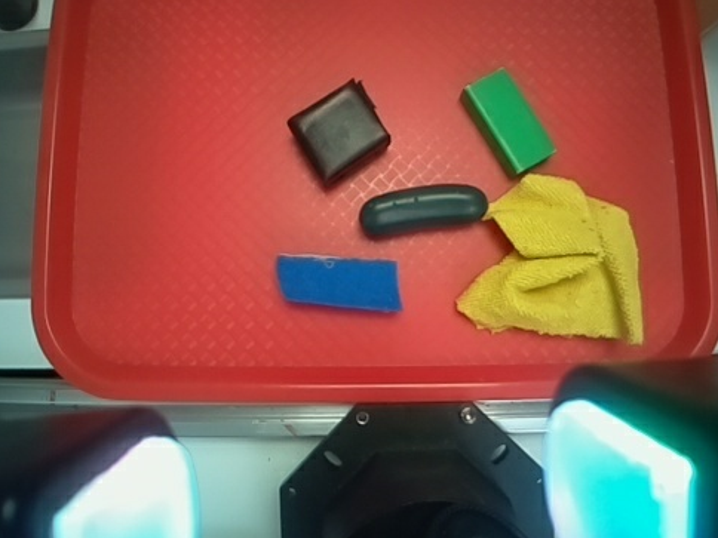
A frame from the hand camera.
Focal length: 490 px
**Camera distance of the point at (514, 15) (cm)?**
30.4 cm.

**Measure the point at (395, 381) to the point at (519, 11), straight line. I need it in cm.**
24.7 cm.

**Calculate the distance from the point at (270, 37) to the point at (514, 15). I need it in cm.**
15.7 cm.

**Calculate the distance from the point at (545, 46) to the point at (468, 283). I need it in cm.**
16.1 cm.

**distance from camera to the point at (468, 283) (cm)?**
29.3 cm.

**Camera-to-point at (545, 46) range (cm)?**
30.3 cm.

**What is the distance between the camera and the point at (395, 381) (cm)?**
28.2 cm.

